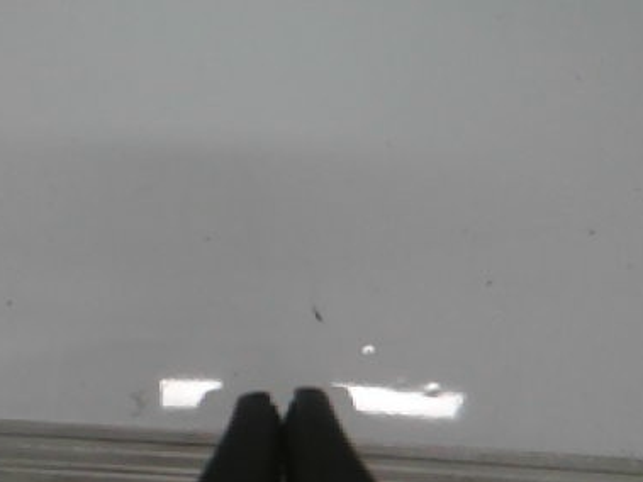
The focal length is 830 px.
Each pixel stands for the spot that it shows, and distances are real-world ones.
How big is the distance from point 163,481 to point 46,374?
0.105 ft

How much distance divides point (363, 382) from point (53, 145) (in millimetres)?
80

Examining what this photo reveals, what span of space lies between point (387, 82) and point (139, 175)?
5.5 cm

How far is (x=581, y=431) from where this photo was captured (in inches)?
6.77

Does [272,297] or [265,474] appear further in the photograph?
[272,297]

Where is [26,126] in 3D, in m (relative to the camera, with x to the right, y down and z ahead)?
(-0.061, -0.024, 0.169)

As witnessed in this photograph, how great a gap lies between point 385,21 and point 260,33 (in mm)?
26

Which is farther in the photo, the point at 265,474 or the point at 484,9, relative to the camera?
the point at 484,9

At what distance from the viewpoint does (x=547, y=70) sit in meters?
0.176

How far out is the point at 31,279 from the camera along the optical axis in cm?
16.7

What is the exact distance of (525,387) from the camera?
6.76 inches

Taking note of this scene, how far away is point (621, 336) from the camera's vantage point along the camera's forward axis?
0.173 metres

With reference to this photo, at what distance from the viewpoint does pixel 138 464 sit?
0.539ft

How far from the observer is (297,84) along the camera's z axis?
173 mm

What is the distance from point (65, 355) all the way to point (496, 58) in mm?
108

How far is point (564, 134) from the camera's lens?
6.90 inches

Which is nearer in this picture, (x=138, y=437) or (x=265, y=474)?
(x=265, y=474)

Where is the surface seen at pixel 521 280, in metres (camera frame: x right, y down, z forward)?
(0.041, 0.008, 0.173)

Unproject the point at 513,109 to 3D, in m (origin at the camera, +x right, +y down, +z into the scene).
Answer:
(0.040, -0.027, 0.175)

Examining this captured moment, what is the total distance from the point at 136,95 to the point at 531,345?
0.096 metres

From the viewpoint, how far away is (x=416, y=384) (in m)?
0.171
